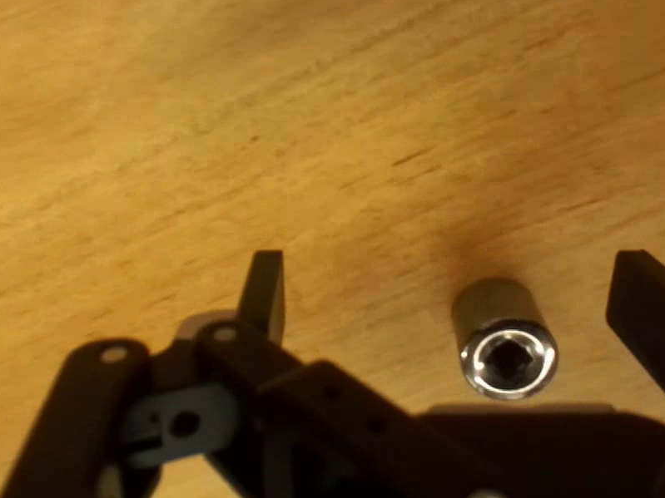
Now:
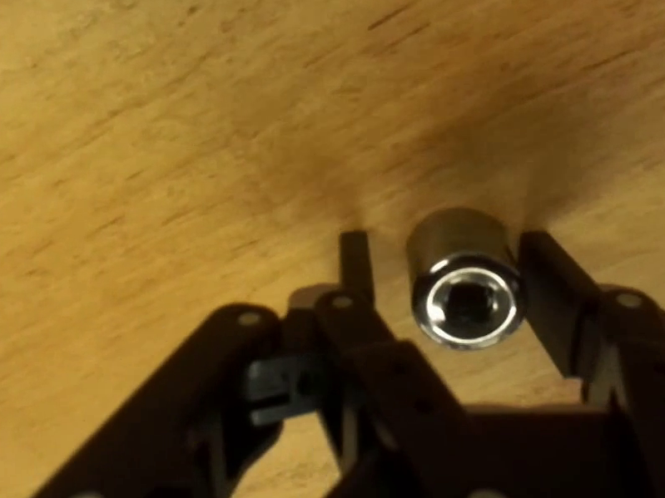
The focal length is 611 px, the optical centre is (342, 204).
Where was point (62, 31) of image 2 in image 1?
[147, 145]
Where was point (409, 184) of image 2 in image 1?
[415, 287]
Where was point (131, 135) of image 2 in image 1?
[191, 230]
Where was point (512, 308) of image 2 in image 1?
moved
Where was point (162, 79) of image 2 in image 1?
[223, 189]
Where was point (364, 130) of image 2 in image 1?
[382, 243]
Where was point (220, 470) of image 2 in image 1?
on the gripper
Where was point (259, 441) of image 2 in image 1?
on the gripper
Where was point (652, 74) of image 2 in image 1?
[615, 219]
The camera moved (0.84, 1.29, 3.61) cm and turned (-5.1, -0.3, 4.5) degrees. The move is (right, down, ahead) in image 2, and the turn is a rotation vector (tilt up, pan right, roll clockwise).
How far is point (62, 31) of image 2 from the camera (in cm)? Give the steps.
Match in image 1: (147, 145)
Lens distortion: small
Corrected for the turn = (147, 145) rotated by (5.1, 0.3, -4.5) degrees = (142, 105)
Disparity in x = 142 - 62 = 80 px
Pixels from centre = 142 - 342 = -200 px
Depth = (focal length * move right - pixels from centre * move ahead) / disparity = (611 * 0.84 - (-200) * 3.61) / 80 = (513.24 - (-722)) / 80 = 1235.24 / 80 = 15.4 cm
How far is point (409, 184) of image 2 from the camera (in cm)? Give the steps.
Match in image 1: (415, 287)
Lens distortion: small
Corrected for the turn = (415, 287) rotated by (5.1, 0.3, -4.5) degrees = (422, 226)
Disparity in y = 226 - 184 = 42 px
Pixels from centre = 226 - 204 = 22 px
Depth = (focal length * move down - pixels from centre * move ahead) / disparity = (611 * 1.29 - 22 * 3.61) / 42 = (788.19 - 79.42) / 42 = 708.77 / 42 = 16.9 cm
